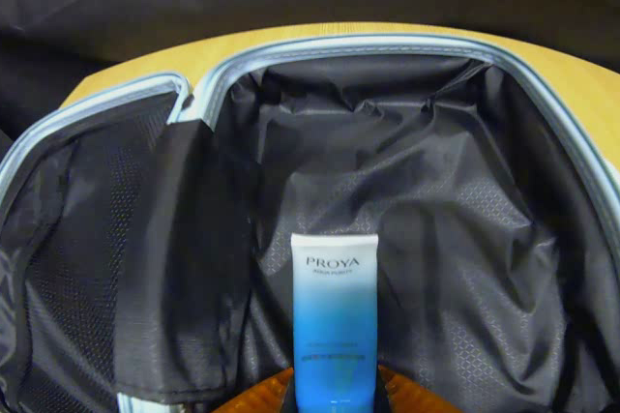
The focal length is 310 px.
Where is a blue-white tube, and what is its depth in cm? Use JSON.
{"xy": [336, 259], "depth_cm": 14.9}
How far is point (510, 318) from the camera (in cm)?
16.0
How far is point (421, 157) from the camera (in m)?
0.199
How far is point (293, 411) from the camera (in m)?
0.109
